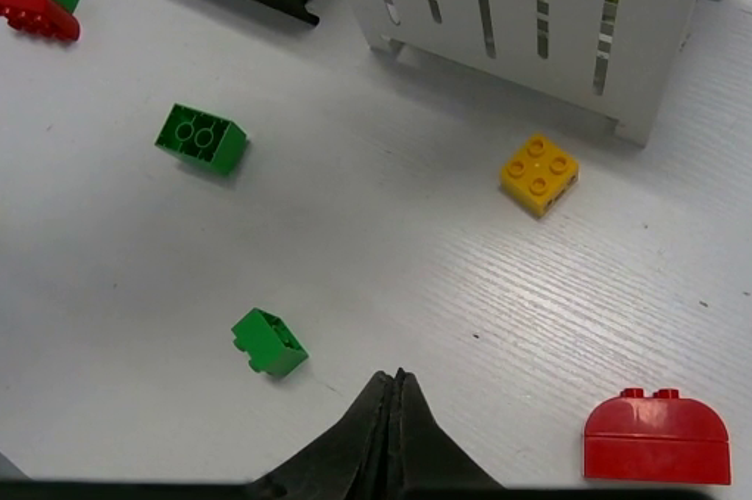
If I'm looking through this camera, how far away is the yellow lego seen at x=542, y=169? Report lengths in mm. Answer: 316
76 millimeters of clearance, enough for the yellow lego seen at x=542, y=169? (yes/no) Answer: yes
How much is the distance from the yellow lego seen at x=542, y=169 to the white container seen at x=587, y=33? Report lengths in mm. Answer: 74
